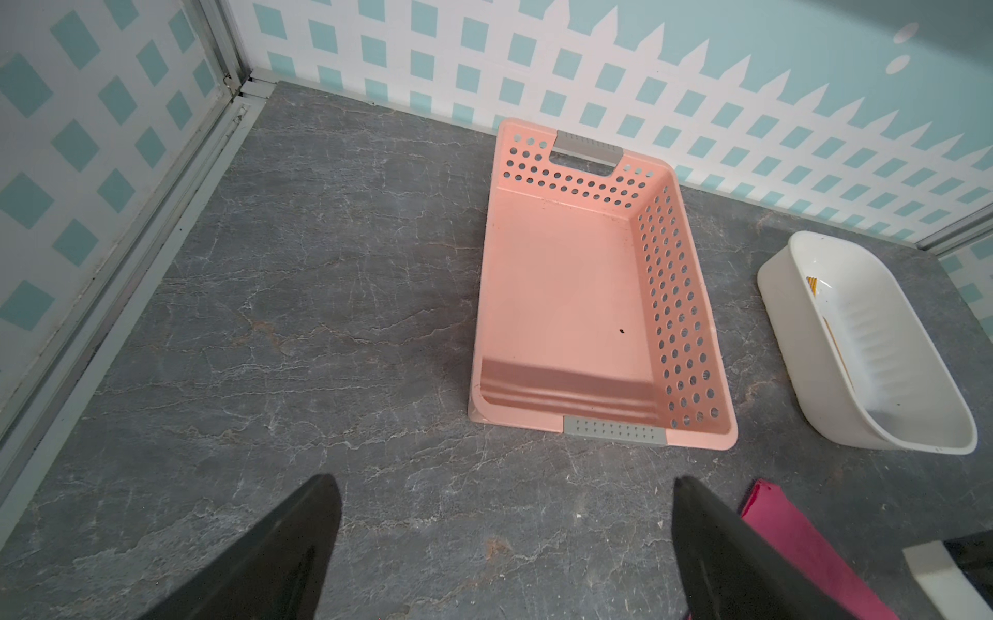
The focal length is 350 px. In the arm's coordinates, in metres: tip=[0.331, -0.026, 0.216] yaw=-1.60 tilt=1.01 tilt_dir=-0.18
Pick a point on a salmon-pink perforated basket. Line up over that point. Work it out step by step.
Salmon-pink perforated basket: pixel (598, 354)
Spot straight below the gripper: (435, 511)
Offset right in the image ≈ 0.155 m
Offset up in the image ≈ 0.134 m
Image right, in the arm's axes = (cos(yaw), sin(yaw)) = (cos(-1.60), sin(-1.60)) = (-0.029, -1.000)
Image up, in the arm's axes = (-sin(yaw), cos(yaw)) = (1.000, -0.029)
Move = offset right × image right + offset up × image up = 0.155 × (-0.029, -1.000) + 0.134 × (1.000, -0.029) = (0.130, -0.159) m
Target = tip + move = (0.331, -0.026) + (0.130, -0.159) = (0.461, -0.185) m
Distance to move = √(0.130² + (-0.159)²) = 0.205 m
Lined up before the move (within 0.02 m)? 0.205 ≥ 0.02, so no
